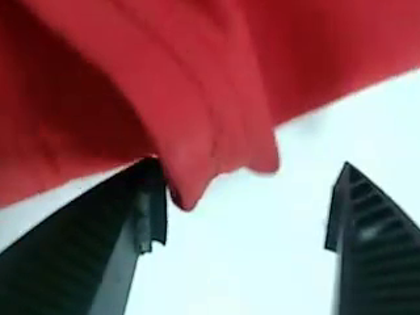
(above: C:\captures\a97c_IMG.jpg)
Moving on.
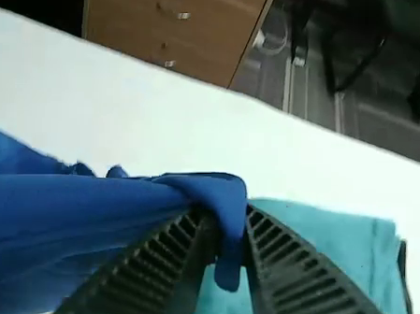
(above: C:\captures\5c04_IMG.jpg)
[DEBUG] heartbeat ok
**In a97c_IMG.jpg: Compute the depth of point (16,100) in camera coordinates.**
12.6 centimetres.

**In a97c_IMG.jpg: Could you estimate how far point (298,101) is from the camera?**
13.2 centimetres.

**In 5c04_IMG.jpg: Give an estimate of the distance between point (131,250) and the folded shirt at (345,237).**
28.8 centimetres.

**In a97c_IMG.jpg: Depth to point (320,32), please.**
12.7 centimetres.

